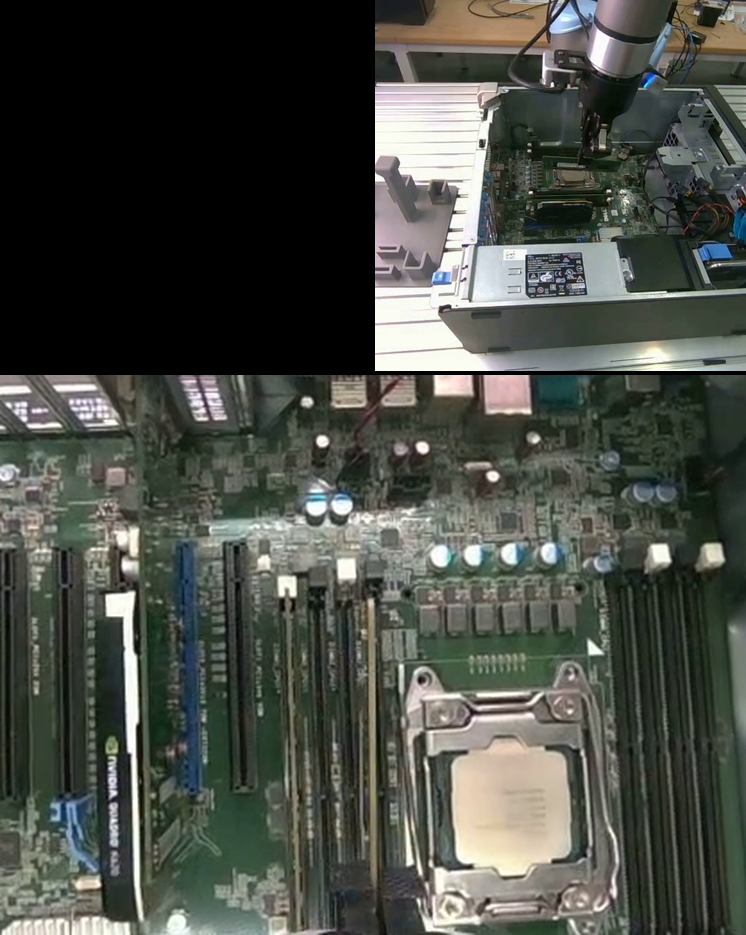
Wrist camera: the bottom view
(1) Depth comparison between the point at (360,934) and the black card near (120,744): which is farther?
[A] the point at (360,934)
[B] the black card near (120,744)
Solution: [B] the black card near (120,744)
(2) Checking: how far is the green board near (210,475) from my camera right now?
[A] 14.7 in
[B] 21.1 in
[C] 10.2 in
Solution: [C] 10.2 in
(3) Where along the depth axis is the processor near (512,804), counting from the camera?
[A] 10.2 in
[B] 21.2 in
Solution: [A] 10.2 in
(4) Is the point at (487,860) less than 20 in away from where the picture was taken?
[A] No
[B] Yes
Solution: [B] Yes
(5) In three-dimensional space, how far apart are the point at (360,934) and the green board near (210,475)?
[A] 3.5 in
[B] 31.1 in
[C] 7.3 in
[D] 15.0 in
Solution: [C] 7.3 in
